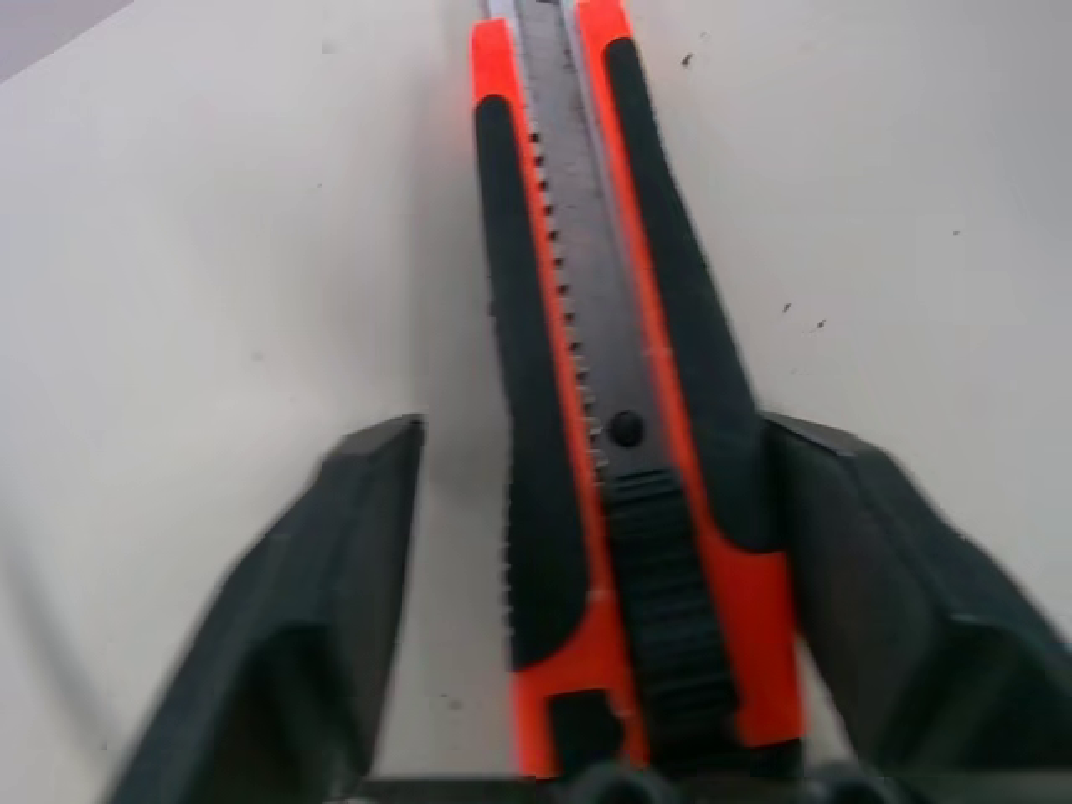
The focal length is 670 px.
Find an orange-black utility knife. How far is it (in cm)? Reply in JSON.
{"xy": [649, 577], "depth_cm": 8.3}
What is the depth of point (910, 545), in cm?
6.5
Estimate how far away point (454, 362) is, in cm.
10.3
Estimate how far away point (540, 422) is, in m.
0.091
